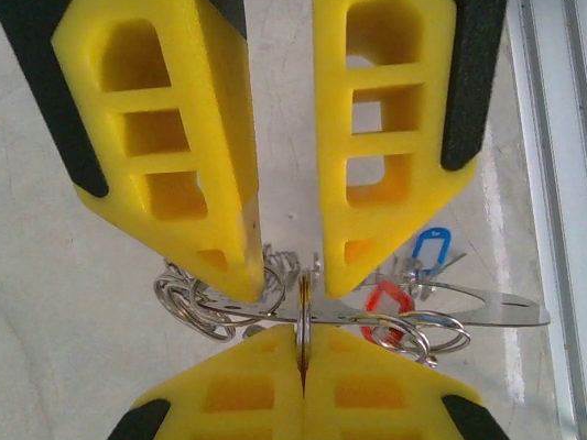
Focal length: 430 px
Gripper fingertips to the blue key @ (430, 249), straight line: more than 30 cm? Answer yes or no.
Answer:
No.
moving the gripper 6 cm forward: do the fingertips end up short of the flat silver strip @ (482, 309)? Answer yes or no.
Answer:
Yes.
Spatially speaking, is the gripper on the right-hand side of the flat silver strip @ (482, 309)? Answer yes or no.
Answer:
No.
